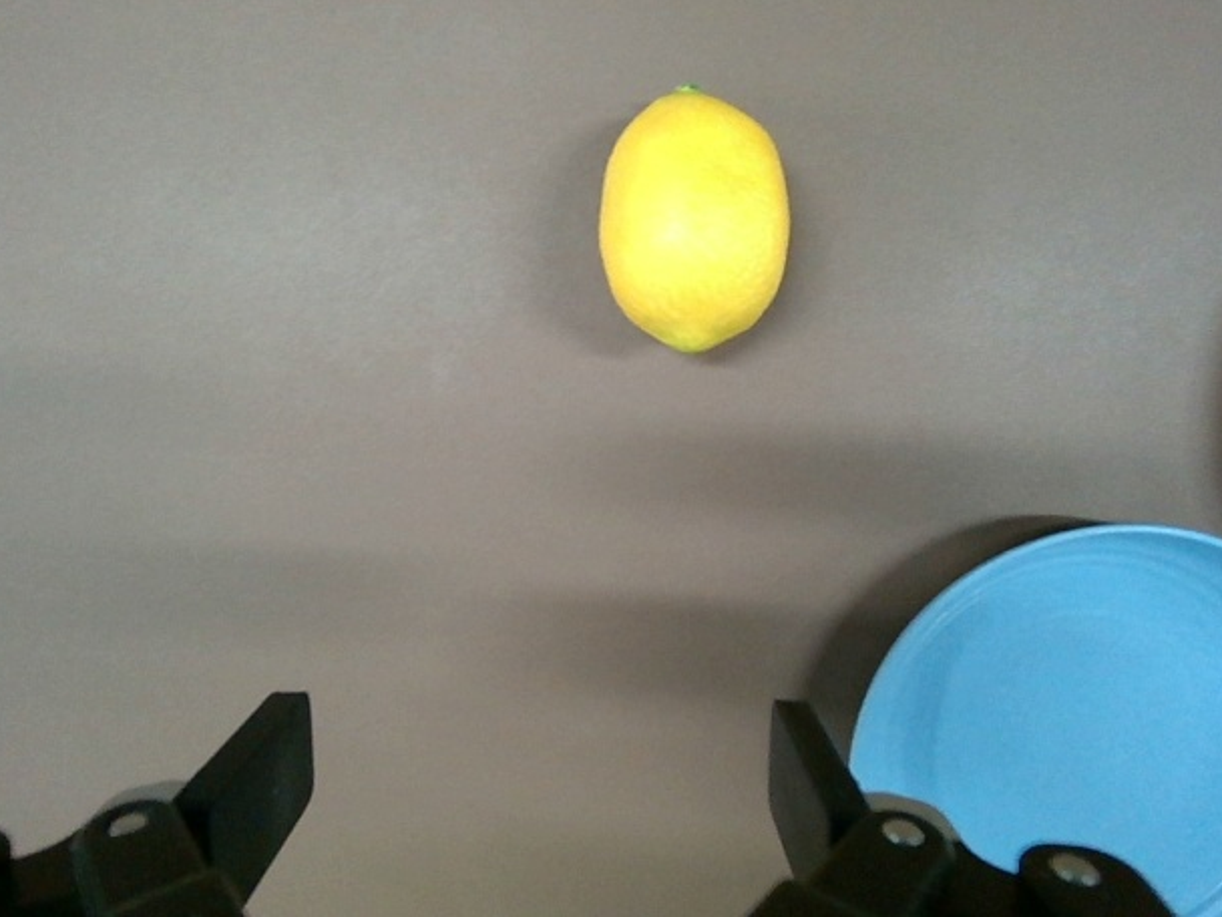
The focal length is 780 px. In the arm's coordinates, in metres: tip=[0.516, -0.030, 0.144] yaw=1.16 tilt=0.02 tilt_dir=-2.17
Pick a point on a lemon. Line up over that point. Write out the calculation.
Lemon: pixel (694, 214)
Going straight down, the gripper lands at: (573, 568)
Gap right in the image ≈ 0.042 m
Gap up in the image ≈ 0.124 m
Image right, in the arm's axes = (cos(yaw), sin(yaw)) = (cos(1.16), sin(1.16)) = (0.399, 0.917)
Image up, in the arm's axes = (-sin(yaw), cos(yaw)) = (-0.917, 0.399)
Move = gap right * image right + gap up * image up = 0.042 * (0.399, 0.917) + 0.124 * (-0.917, 0.399) = (-0.097, 0.088) m
Goal = tip + move = (0.516, -0.030) + (-0.097, 0.088) = (0.419, 0.058) m
Distance to move = sqrt((-0.097)^2 + 0.088^2) = 0.131 m
Lined up to begin with (within 0.02 m)? 0.131 >= 0.02, so no
